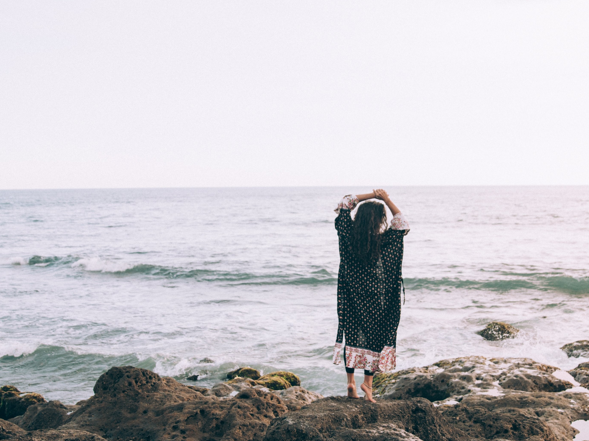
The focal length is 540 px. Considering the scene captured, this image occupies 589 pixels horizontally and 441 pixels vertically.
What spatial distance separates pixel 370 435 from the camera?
3657 mm

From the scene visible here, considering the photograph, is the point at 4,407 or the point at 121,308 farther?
the point at 121,308

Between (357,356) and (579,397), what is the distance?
117 inches

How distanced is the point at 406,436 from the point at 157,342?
8.98 metres

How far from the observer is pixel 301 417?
4.12 meters

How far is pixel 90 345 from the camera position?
1173cm

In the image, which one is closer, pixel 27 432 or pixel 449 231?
pixel 27 432

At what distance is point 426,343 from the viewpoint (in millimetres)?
10525

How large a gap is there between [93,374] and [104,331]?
284cm

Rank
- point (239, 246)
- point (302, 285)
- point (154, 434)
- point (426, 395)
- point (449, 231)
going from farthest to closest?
point (449, 231)
point (239, 246)
point (302, 285)
point (426, 395)
point (154, 434)

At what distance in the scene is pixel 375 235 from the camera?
17.8ft

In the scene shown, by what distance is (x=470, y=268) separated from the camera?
65.7 ft

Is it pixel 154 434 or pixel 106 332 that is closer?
pixel 154 434

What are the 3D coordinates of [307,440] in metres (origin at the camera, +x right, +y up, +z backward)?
(0.11, -1.57, -3.79)

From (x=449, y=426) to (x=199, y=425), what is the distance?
2.56m

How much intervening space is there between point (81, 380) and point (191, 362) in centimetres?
182

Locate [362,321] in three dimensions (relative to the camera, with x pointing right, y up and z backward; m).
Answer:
(0.74, -1.09, -5.65)

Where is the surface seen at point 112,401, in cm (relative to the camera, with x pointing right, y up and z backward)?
(-199, -205, -628)

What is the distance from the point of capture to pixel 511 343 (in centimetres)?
1015

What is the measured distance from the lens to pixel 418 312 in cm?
1383

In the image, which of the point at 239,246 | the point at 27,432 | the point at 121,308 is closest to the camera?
the point at 27,432

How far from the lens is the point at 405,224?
17.9 feet

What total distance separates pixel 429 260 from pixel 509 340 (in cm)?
1223
